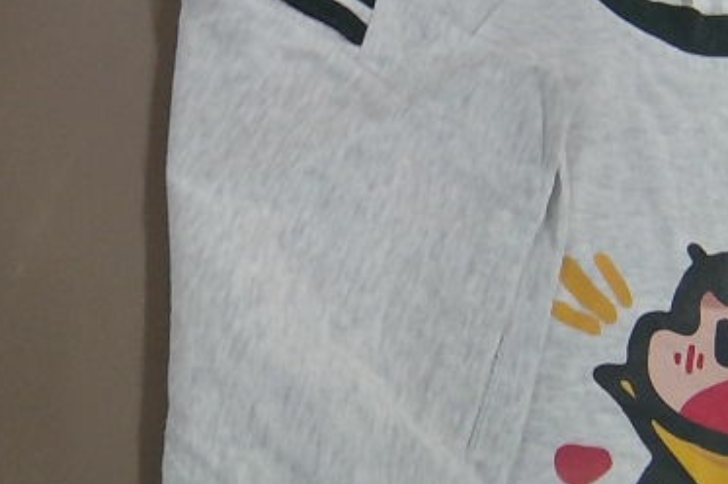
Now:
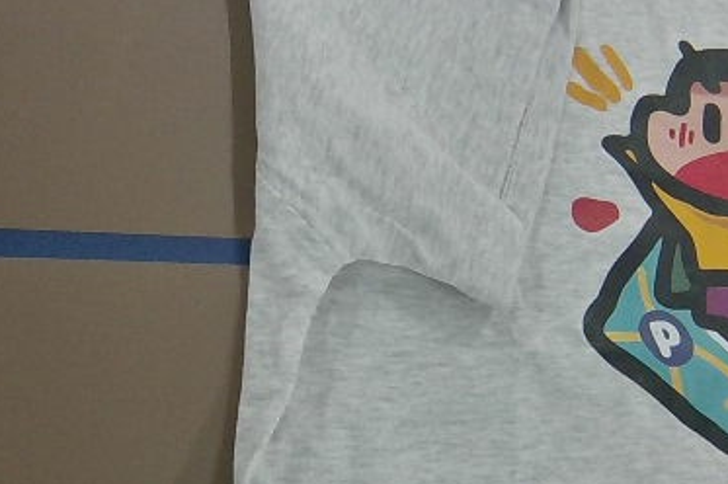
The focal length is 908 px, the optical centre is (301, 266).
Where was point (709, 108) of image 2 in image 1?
[722, 325]
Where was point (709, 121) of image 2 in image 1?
[722, 341]
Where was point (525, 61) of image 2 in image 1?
[503, 277]
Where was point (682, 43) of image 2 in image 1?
[691, 247]
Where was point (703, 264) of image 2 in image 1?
out of view
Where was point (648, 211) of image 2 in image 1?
[648, 457]
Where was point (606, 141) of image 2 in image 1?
[598, 372]
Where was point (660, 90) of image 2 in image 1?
[665, 306]
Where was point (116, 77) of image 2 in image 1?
[5, 319]
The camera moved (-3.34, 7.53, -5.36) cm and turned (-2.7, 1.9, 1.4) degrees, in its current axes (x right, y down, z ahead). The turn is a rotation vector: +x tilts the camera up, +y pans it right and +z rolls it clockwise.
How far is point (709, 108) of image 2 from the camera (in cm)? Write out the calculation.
Same point in image 1: (722, 325)
Lens distortion: small
Corrected for the turn = (722, 325) rotated by (2.7, -1.9, -1.4) degrees = (686, 272)
Shift in y = 272 - 108 = 164 px
Pixels from centre = 272 - 266 = 6 px
Depth = (focal length * move down - pixels from centre * move ahead) / shift = (908 * 7.53 - 6 * (-5.36)) / 164 = (6837.24 - (-32.16)) / 164 = 6869.4 / 164 = 41.9 cm
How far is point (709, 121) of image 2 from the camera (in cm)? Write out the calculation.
Same point in image 1: (722, 341)
Lens distortion: small
Corrected for the turn = (722, 341) rotated by (2.7, -1.9, -1.4) degrees = (686, 288)
Shift in y = 288 - 121 = 167 px
Pixels from centre = 288 - 266 = 22 px
Depth = (focal length * move down - pixels from centre * move ahead) / shift = (908 * 7.53 - 22 * (-5.36)) / 167 = (6837.24 - (-117.92)) / 167 = 6955.16 / 167 = 41.6 cm
